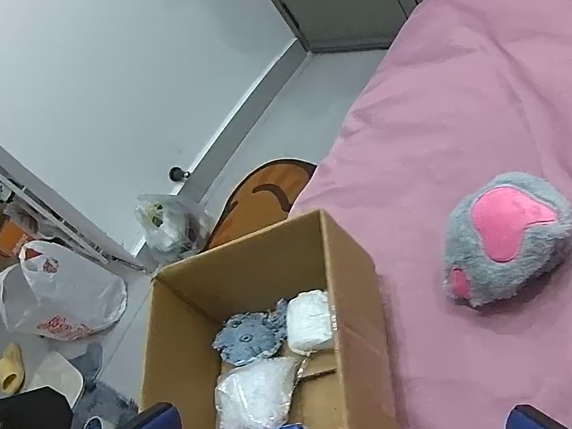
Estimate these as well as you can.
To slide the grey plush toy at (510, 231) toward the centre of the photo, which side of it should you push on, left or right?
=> Right.
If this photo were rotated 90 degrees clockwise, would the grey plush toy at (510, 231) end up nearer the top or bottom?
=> Bottom.
